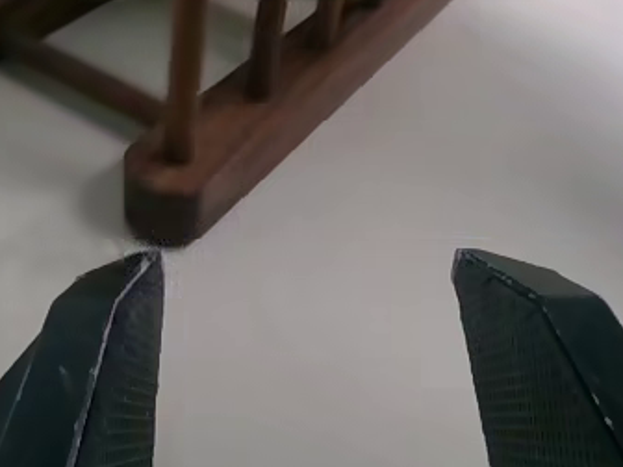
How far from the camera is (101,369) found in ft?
0.231

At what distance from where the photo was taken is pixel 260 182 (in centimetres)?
22.6

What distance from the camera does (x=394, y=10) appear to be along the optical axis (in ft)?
0.900

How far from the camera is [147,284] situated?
3.69 inches

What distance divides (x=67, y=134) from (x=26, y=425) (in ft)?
0.567

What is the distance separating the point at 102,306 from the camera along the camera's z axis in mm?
78

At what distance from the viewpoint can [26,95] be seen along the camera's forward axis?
231mm

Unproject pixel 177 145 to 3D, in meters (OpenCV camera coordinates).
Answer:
(-0.035, -0.023, 0.187)

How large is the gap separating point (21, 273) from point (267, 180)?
80 millimetres

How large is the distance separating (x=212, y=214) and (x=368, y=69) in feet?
0.336

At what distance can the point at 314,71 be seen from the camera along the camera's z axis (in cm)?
23.5

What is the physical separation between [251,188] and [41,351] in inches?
5.94

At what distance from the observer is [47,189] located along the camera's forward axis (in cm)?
20.5

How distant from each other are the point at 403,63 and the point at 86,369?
243mm

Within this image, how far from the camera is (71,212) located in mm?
201

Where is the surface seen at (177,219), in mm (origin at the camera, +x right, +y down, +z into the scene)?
(-35, -4, 190)

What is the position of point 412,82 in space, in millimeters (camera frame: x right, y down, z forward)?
(38, -58, 283)

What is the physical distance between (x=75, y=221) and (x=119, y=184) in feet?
0.063
